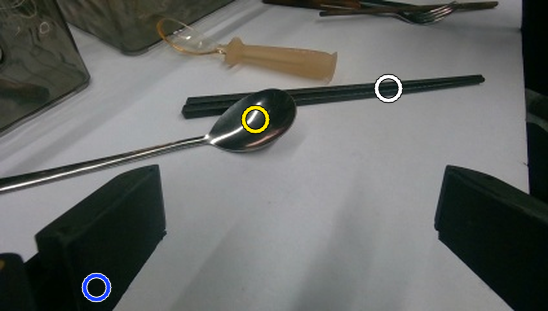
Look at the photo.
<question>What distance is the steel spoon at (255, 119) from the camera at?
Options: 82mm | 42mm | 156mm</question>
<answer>156mm</answer>
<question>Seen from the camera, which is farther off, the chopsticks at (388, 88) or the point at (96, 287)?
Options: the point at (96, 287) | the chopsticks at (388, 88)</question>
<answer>the chopsticks at (388, 88)</answer>
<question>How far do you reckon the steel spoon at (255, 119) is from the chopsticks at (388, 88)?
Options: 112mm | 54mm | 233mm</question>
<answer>112mm</answer>
